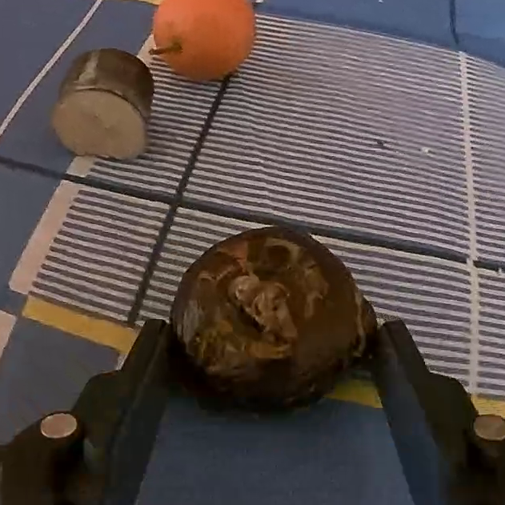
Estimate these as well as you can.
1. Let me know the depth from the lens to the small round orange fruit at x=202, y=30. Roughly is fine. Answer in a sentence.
The camera sees the small round orange fruit at x=202, y=30 at a depth of 158 millimeters.
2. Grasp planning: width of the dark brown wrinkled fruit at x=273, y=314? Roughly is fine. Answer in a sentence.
The dark brown wrinkled fruit at x=273, y=314 has a width of 40 millimeters.
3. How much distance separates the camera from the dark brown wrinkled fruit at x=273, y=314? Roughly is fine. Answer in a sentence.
The depth of the dark brown wrinkled fruit at x=273, y=314 is 99 millimeters.
